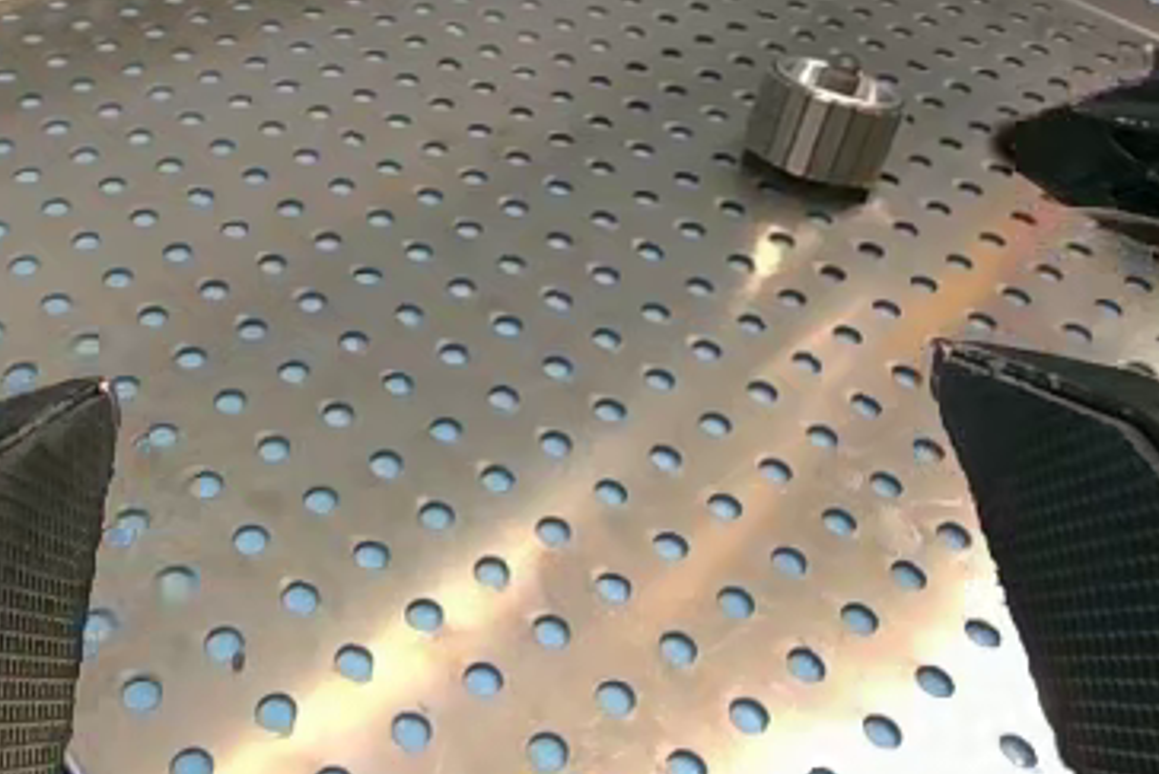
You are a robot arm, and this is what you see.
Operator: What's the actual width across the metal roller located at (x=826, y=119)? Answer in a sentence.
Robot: A gripper closing on the metal roller located at (x=826, y=119) needs an opening of about 3.4 centimeters.
